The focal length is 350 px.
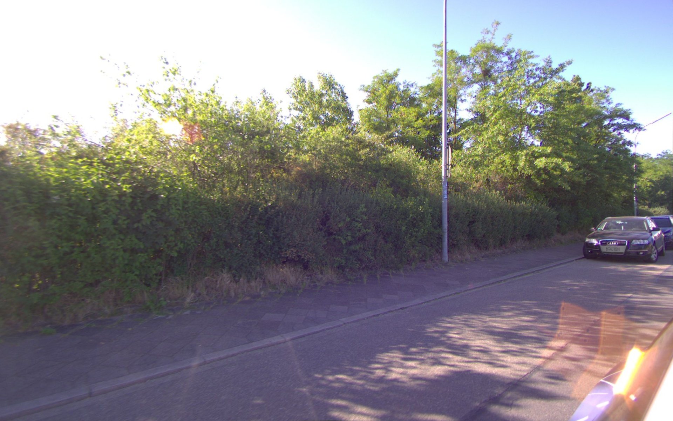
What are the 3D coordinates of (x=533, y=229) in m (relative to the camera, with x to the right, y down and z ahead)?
(8.54, 0.93, 14.73)

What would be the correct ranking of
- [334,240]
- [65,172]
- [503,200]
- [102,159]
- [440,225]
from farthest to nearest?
[503,200] → [440,225] → [334,240] → [102,159] → [65,172]

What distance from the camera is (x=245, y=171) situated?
7.76m

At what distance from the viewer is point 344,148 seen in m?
9.25

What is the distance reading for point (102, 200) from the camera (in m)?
4.83

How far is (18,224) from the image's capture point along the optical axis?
427 cm

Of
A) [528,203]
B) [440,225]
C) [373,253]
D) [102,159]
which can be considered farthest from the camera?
[528,203]

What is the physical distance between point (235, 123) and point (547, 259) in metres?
10.0

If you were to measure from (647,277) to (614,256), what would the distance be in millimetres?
4561

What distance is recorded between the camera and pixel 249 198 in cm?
668

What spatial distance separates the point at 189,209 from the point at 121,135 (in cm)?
235

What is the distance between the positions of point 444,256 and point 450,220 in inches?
43.8

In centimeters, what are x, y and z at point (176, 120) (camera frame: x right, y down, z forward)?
(-244, -130, 545)

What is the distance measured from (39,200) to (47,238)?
49cm

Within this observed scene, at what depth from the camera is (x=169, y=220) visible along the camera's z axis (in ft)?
17.9

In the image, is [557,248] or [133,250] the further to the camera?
[557,248]

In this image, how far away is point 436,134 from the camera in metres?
28.6

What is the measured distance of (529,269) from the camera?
924 centimetres

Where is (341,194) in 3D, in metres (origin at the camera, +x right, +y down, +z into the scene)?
(0.23, -0.27, 7.94)

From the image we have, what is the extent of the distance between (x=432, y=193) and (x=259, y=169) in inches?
223

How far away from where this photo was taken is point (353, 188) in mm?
8936

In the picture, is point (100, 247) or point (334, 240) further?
point (334, 240)

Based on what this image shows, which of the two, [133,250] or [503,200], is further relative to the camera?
[503,200]
